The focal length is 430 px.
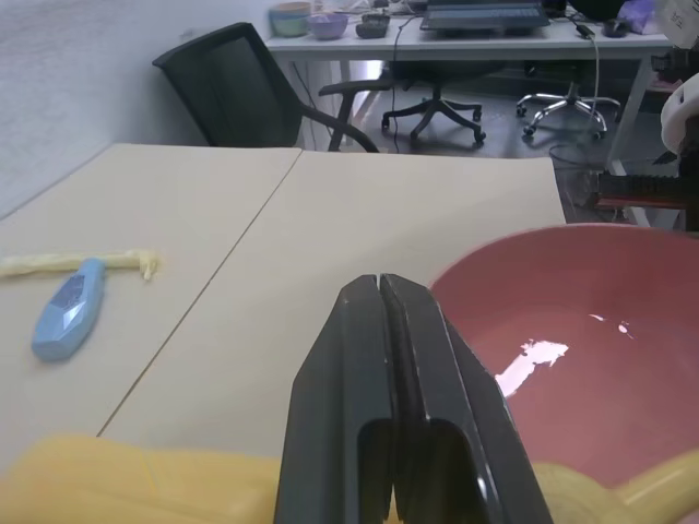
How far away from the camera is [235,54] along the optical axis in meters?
1.02

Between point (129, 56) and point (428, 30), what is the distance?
0.80 meters

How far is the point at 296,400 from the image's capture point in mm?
66

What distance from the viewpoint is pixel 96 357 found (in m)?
0.40

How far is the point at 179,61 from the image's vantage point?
0.89 meters

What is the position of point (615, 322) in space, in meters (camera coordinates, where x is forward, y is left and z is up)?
(0.248, -0.155, -0.034)

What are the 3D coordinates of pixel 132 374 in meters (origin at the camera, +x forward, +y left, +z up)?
(0.386, 0.195, -0.101)

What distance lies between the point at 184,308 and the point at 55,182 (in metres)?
0.44

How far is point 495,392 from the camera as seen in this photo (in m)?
0.06

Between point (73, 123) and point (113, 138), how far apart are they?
0.08m

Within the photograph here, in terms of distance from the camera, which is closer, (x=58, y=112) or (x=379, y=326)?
(x=379, y=326)

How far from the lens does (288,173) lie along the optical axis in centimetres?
67.8

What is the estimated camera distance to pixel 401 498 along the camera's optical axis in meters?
0.07

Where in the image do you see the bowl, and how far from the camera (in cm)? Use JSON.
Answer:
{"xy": [590, 329], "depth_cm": 24.9}

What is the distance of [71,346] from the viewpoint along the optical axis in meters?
0.40

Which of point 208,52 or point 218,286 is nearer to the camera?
point 218,286

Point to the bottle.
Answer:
[121,480]

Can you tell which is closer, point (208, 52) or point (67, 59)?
point (67, 59)

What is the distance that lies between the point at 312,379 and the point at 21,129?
0.78 metres
